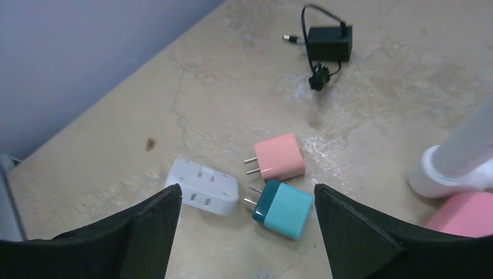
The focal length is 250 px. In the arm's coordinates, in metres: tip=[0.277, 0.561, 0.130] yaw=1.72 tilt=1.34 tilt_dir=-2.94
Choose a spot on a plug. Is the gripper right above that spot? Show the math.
Plug: pixel (283, 206)
Where the gripper would land: (269, 219)
Error right in the picture ≈ 0.013 m
Error up in the picture ≈ 0.011 m
Picture right, in the arm's axes = (cos(yaw), sin(yaw)) = (cos(1.72), sin(1.72)) = (-0.149, 0.989)
Picture up, in the arm's axes = (-sin(yaw), cos(yaw)) = (-0.989, -0.149)
Move = error right × picture right + error up × picture up = 0.013 × (-0.149, 0.989) + 0.011 × (-0.989, -0.149) = (-0.013, 0.011) m
New position = tip + move = (0.277, 0.561) + (-0.013, 0.011) = (0.264, 0.572) m
Length of the move = √((-0.013)² + 0.011²) = 0.017 m
Lined up (within 0.02 m)? 0.017 < 0.02, so yes
